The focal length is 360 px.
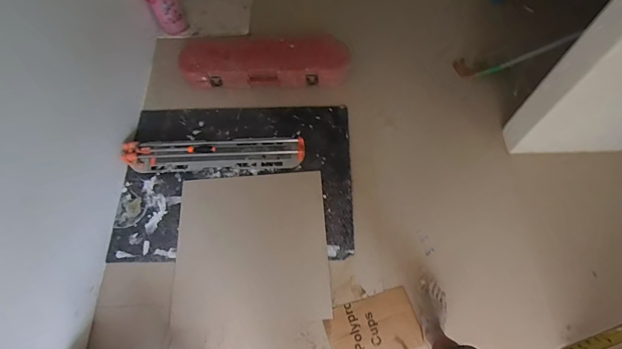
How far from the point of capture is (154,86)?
68.30 inches

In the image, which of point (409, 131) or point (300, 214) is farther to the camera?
point (409, 131)

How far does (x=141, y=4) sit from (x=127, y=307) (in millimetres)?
1368

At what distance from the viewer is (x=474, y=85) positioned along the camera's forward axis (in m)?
1.61

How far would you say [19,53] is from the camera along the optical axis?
3.957 ft

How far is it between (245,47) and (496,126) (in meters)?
1.16

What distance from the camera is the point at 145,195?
1.51m

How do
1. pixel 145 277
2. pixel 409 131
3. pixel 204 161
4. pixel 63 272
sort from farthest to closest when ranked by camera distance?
pixel 409 131
pixel 204 161
pixel 145 277
pixel 63 272

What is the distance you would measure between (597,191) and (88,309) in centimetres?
188.6

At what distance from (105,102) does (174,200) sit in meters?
0.51

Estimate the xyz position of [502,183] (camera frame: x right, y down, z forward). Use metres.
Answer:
(0.825, 0.040, 1.549)

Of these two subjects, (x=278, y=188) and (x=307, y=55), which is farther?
(x=307, y=55)

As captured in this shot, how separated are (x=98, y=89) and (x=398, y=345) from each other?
1.55 metres

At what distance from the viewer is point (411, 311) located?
50.91 inches

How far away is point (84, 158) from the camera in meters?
1.38

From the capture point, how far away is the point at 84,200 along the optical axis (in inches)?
52.82

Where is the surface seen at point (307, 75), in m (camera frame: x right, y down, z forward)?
(-0.017, -0.453, 1.642)

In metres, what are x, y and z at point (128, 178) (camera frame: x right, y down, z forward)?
(-0.786, 0.016, 1.549)

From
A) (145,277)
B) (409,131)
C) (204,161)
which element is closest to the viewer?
(145,277)

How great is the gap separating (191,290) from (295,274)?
398 millimetres

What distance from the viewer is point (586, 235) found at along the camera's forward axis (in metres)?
1.36

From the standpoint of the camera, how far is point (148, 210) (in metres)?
1.49

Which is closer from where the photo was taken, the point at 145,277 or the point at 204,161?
the point at 145,277
